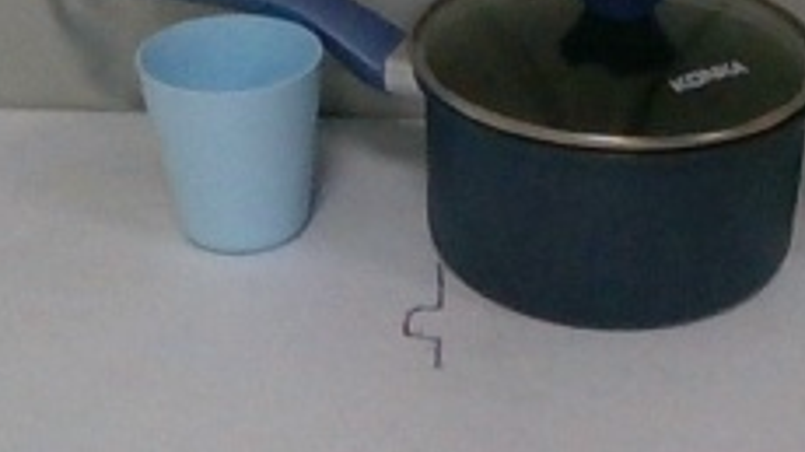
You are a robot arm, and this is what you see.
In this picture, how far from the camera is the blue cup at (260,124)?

56.2 cm

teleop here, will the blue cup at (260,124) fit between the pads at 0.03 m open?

no

